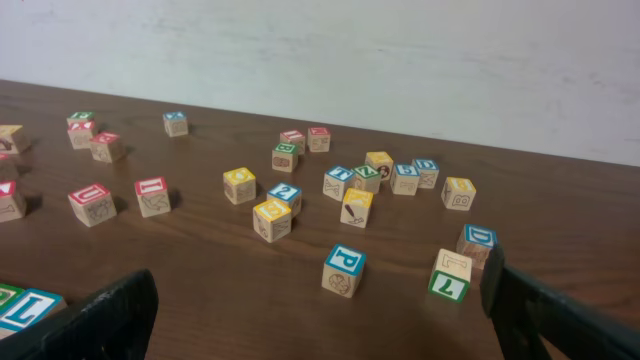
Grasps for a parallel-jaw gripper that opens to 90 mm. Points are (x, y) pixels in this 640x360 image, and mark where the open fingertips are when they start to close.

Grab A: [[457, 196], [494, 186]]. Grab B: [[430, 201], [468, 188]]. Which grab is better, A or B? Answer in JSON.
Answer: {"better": "B", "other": "finger_hits_object"}

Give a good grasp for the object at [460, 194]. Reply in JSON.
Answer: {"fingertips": [[435, 196], [475, 200]]}

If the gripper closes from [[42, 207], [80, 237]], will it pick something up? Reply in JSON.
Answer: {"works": false, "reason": "slips"}

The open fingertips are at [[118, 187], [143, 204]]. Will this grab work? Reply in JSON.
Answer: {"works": false, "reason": "misses"}

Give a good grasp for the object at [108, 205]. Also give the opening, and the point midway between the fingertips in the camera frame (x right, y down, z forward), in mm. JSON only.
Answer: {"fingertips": [[50, 223], [129, 195]], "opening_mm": 77, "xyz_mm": [-243, 33, 349]}

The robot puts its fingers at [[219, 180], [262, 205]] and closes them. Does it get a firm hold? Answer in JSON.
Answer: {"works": true}

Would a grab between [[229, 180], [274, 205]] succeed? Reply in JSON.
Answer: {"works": false, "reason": "blocked"}

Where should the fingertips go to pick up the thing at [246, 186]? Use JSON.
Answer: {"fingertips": [[220, 198], [258, 185]]}

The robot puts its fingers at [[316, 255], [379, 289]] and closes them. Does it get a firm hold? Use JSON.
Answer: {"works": true}

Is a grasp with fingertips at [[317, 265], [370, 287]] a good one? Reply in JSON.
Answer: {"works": true}

